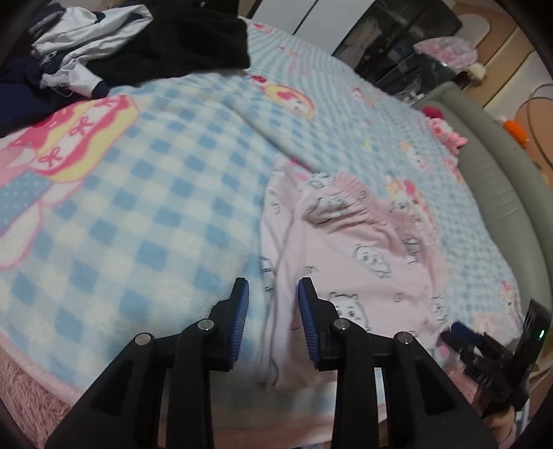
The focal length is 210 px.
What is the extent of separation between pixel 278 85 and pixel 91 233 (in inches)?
14.35

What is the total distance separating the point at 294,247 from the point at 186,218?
0.07 m

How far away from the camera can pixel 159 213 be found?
0.11m

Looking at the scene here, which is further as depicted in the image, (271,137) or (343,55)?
(343,55)

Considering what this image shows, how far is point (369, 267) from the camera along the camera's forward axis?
0.17 m

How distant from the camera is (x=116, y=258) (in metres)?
0.08

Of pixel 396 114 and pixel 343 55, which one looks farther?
pixel 343 55

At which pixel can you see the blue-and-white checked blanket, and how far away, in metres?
(156,214), 0.108 metres

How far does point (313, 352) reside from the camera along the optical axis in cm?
7.1

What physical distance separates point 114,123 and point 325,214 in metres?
0.19

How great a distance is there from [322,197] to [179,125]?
0.443 feet

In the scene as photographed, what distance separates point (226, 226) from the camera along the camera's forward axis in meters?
0.13

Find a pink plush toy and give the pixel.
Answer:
(448, 133)

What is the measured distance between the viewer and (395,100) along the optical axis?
848 mm

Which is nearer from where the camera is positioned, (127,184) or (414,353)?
(414,353)

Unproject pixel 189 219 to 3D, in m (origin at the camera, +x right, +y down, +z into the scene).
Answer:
(-0.048, -0.006, 0.118)

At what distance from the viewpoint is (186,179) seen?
13.1cm

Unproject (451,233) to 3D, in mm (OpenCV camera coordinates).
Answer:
(428, 11, 372)

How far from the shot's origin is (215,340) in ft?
0.23
